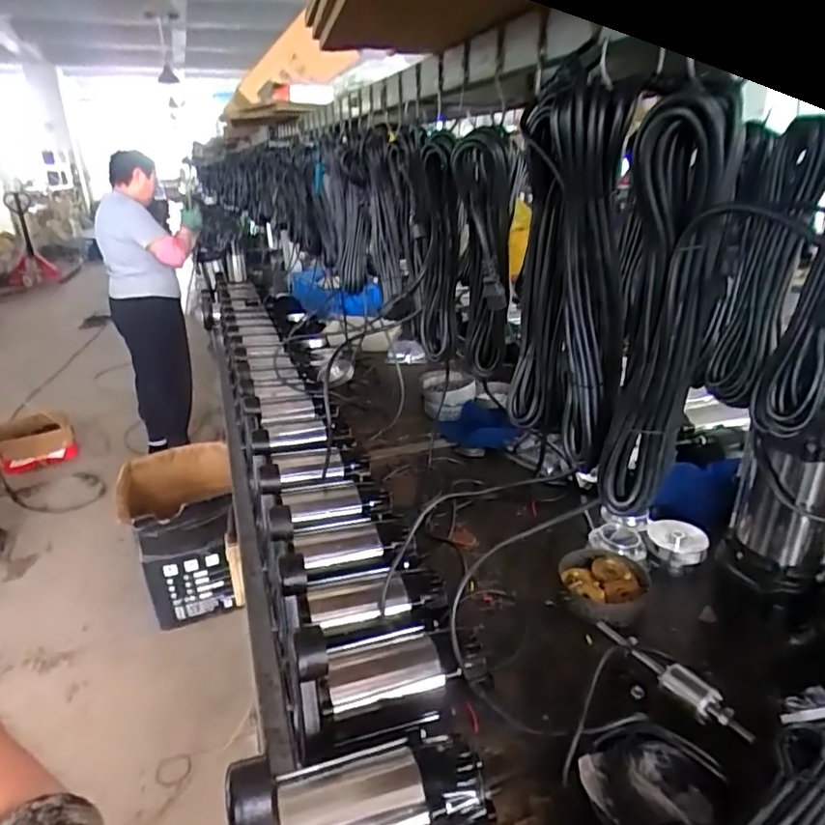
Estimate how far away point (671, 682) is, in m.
0.726
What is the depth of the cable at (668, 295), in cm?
48.0
